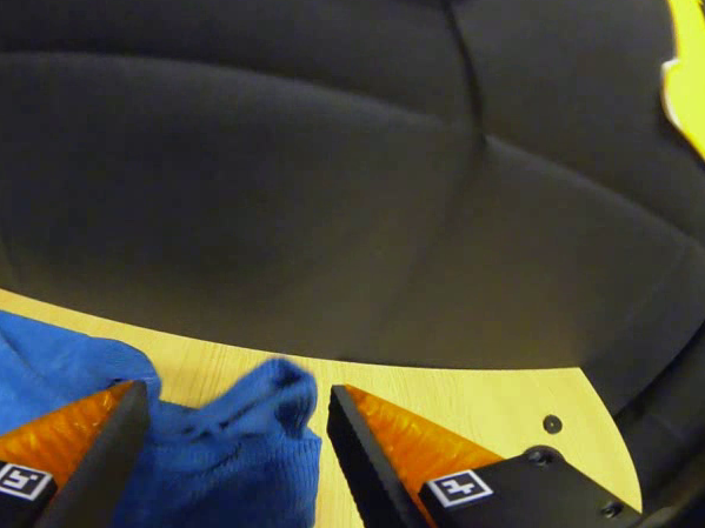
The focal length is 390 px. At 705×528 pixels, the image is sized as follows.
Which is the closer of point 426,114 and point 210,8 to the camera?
point 210,8

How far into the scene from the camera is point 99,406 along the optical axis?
0.105 meters

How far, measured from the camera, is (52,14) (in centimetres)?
12.0

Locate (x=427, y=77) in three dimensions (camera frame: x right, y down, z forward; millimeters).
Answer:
(50, -115, 186)

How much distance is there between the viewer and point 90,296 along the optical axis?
0.258 metres

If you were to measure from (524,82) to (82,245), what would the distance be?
1.098ft

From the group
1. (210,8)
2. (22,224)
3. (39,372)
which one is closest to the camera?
(210,8)

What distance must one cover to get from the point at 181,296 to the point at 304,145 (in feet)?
0.529

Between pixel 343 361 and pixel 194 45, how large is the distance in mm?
299

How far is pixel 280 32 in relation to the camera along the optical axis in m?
0.161

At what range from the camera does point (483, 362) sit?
1.160 ft

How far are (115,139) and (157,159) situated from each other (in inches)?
1.23

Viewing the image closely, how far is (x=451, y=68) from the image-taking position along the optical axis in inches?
7.21

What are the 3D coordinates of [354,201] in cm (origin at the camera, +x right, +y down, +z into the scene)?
(0.2, -4.3, 23.1)

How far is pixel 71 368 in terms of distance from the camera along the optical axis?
0.195m

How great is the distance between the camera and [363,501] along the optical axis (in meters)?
0.102

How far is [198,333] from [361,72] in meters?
0.256

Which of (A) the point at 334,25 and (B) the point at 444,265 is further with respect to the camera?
(B) the point at 444,265

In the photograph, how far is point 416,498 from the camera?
0.265 feet

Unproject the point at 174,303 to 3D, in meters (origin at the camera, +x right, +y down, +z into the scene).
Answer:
(-0.137, 0.037, 0.269)

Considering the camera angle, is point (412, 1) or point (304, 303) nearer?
point (412, 1)

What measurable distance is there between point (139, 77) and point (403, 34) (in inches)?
5.99

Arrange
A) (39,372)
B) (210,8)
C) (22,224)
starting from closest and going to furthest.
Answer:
1. (210,8)
2. (39,372)
3. (22,224)
